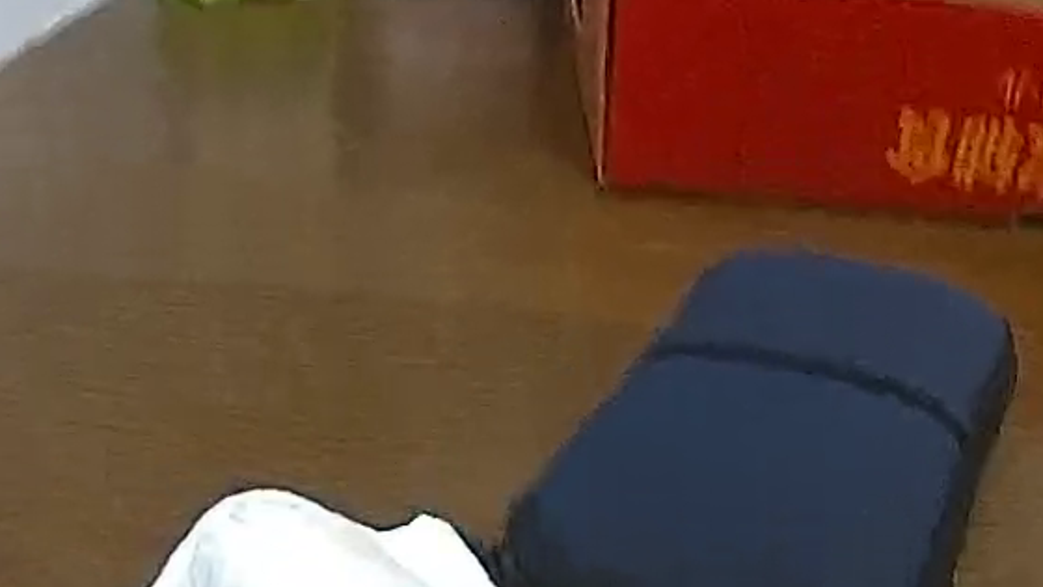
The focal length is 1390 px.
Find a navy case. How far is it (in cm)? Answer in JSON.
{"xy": [744, 541], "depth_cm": 20.7}
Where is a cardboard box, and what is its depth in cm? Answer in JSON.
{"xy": [775, 45], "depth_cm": 37.1}
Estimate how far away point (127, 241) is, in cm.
37.1
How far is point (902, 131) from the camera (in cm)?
38.2
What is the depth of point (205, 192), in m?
0.400
